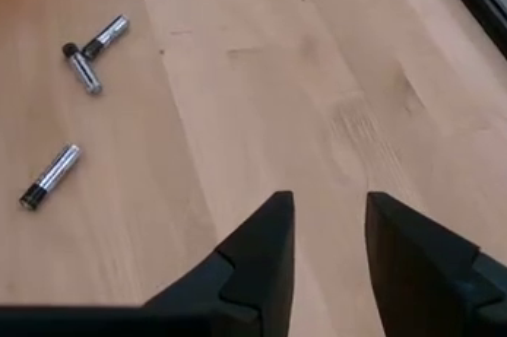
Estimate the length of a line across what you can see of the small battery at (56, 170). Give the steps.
Actual size ~ 4.3 cm
Edge pixels: (25, 207), (76, 147)
Size in the image = sqrt((76 - 25)**2 + (207 - 147)**2) = 79 px
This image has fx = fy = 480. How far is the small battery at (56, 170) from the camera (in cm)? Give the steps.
Distance from the camera = focal length * actual size / size in the image = 480 * 4.3 / 79 = 26.1 cm
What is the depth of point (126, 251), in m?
0.264
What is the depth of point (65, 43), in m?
0.335
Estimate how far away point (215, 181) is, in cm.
30.0
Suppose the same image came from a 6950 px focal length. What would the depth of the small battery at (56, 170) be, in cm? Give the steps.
Distance from the camera = focal length * actual size / size in the image = 6950 * 4.3 / 79 = 378.3 cm
